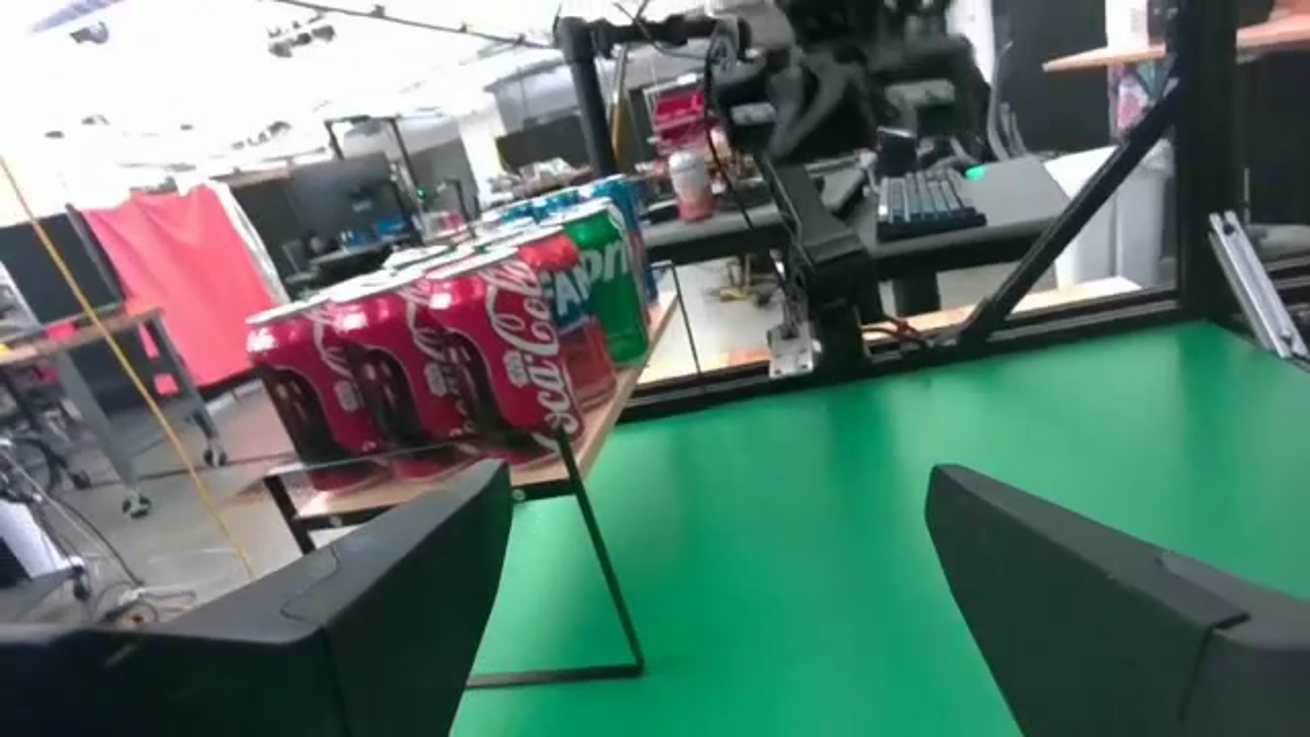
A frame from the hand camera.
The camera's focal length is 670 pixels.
(1) If a divider is placed between the red Coca-Cola can at (293,344) and the red cola can at (547,248), on which side of it in the image does the red cola can at (547,248) end up, left or right?
Solution: Right.
(2) If the red Coca-Cola can at (293,344) were mistakenly moved to exactly where the red cola can at (547,248) is, would it shift to the right or left?
Solution: Right.
